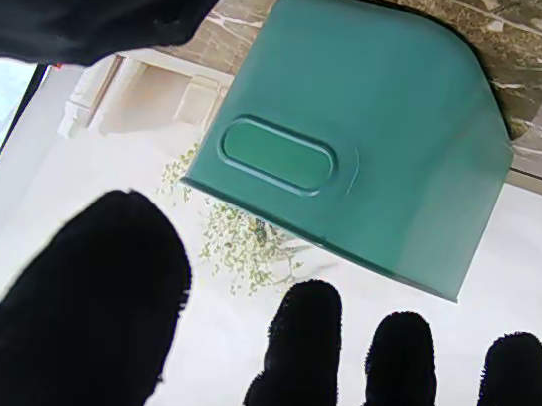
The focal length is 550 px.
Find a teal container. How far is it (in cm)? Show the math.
Pixel: (355, 148)
Edge pixels: (317, 244), (421, 16)
Apparent size = √((421 − 317)² + (244 − 16)²) = 251 px
True size ≈ 14.3 cm
Depth = focal length × true size ÷ apparent size = 550 × 14.3 ÷ 251 = 31.3 cm
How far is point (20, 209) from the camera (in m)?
1.048
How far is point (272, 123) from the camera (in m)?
0.321
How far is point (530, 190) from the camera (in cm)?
62.9
